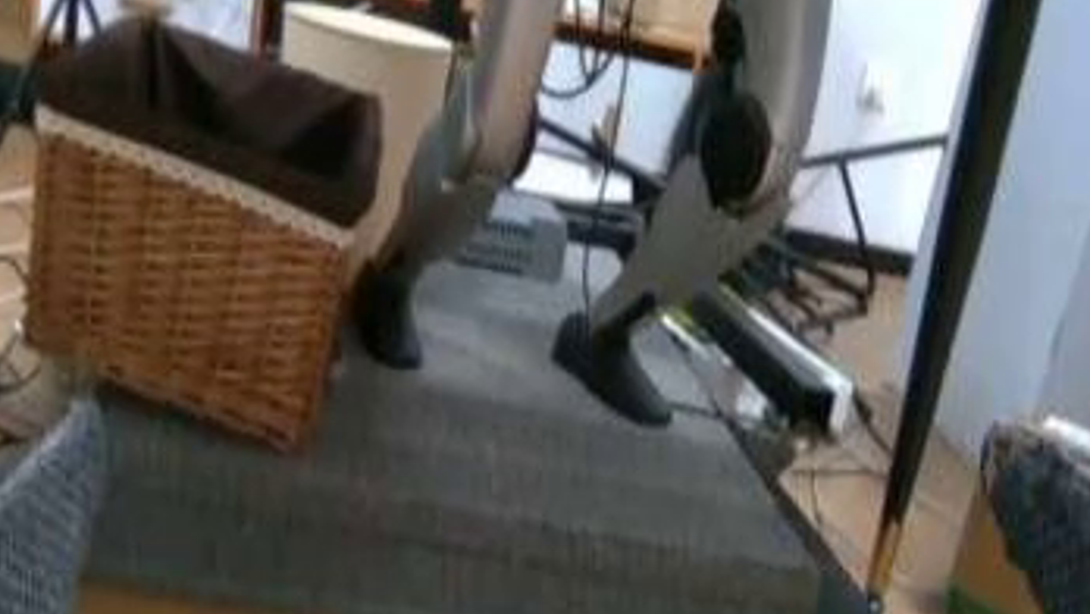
Question: What's your best estimate of how long the wicker basket near [180, 280] is?
Answer: about 0.297 m

Question: Tell me the distance between the camera and the wicker basket near [180, 280].
Answer: about 0.977 m

